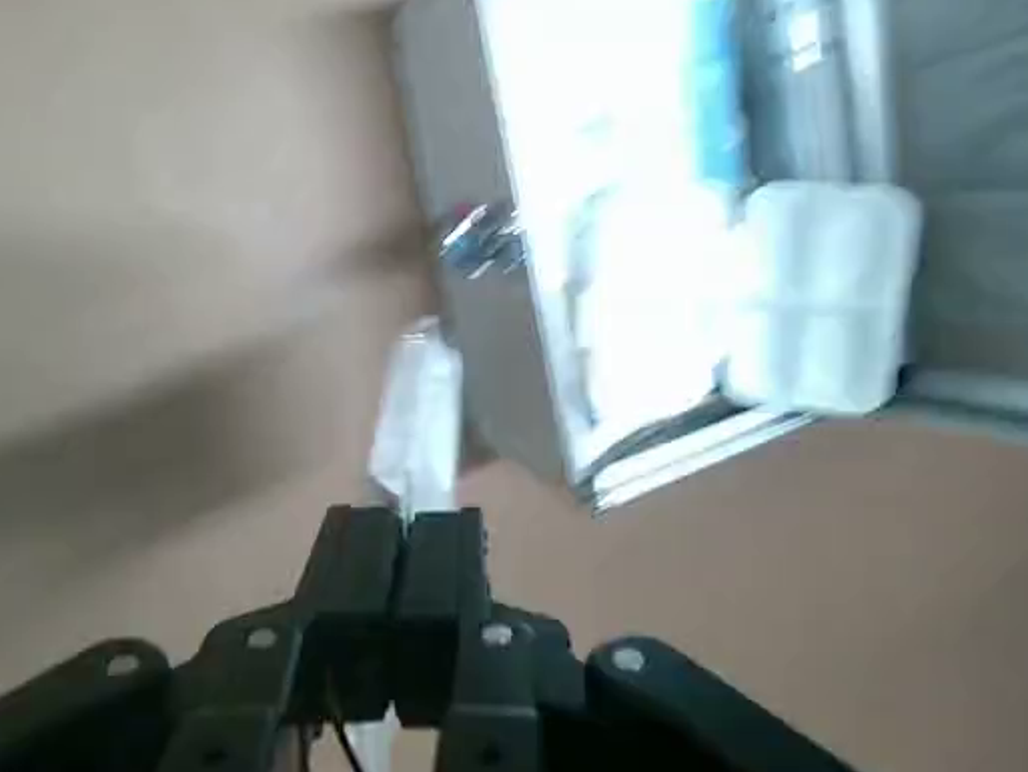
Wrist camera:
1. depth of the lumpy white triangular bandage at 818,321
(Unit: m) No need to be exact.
Roughly 0.39 m.
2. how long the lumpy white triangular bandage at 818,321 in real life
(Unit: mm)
I make the lumpy white triangular bandage at 818,321 about 111 mm.
